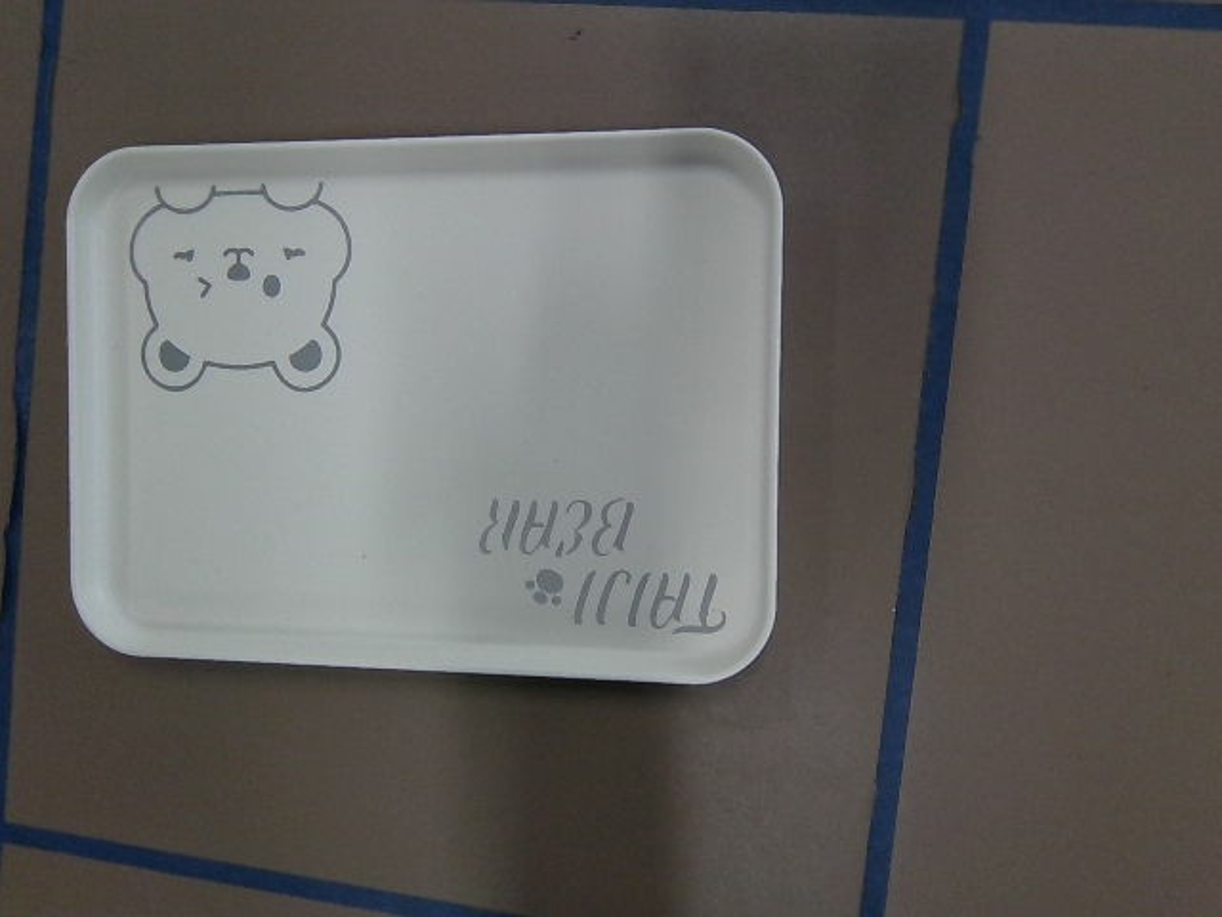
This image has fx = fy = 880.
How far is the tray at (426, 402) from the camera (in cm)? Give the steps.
Actual size ≈ 30.9 cm
Edge pixels: (71, 405), (776, 405)
Size in the image = 776 - 71 = 705 px
Depth = focal length * actual size / size in the image = 880 * 30.9 / 705 = 38.6 cm
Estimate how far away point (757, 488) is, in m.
0.360
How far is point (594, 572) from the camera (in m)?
0.371
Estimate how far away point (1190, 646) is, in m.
0.344
